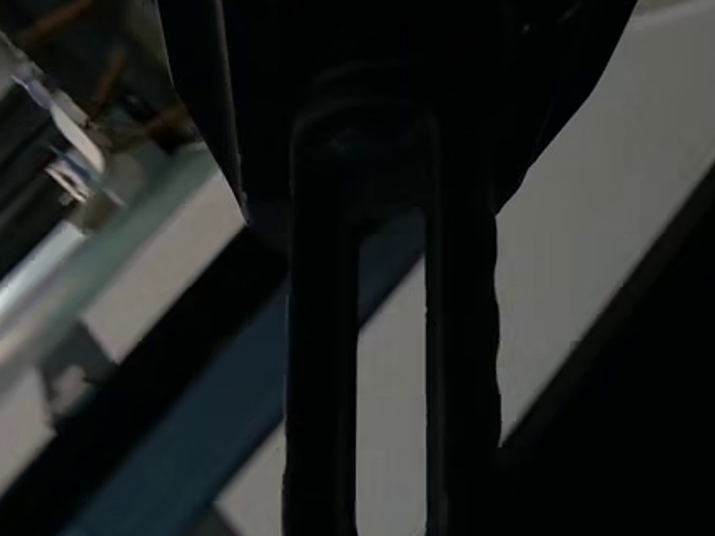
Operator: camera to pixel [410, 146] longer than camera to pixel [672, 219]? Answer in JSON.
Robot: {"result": false}
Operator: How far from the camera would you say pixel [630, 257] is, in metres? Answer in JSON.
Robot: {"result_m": 0.720}
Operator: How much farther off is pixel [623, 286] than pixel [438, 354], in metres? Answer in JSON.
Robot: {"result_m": 0.633}
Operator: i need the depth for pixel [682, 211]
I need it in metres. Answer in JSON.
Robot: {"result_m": 0.724}
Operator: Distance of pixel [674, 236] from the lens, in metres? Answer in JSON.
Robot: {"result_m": 0.707}
